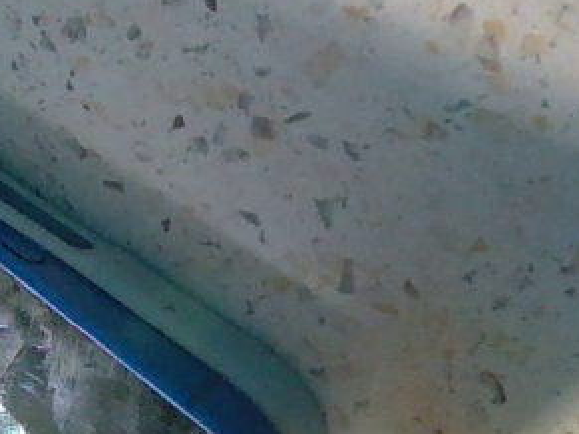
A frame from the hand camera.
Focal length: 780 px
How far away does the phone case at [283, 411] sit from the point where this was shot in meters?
0.098
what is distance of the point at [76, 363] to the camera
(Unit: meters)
0.109
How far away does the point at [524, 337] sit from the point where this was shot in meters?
0.090
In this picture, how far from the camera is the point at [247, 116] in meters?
0.096
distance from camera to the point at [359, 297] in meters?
0.097
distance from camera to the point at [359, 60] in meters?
0.088
